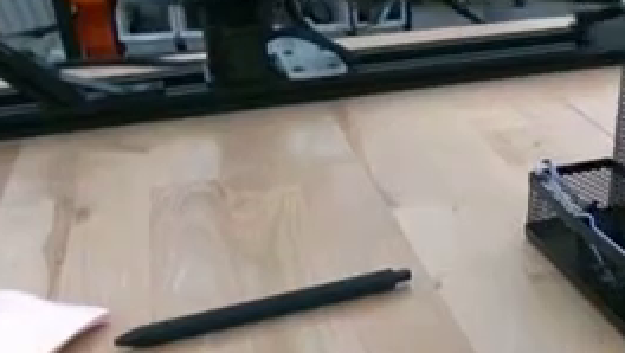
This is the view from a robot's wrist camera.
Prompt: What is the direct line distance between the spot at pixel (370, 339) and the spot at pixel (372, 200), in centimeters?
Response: 14.4cm

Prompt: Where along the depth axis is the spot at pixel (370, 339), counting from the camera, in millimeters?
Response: 347mm

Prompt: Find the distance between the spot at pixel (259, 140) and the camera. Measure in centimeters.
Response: 58.2cm

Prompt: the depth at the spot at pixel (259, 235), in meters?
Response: 0.448m

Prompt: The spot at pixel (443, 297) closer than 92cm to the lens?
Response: yes

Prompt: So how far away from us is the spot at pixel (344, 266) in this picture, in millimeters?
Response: 409mm

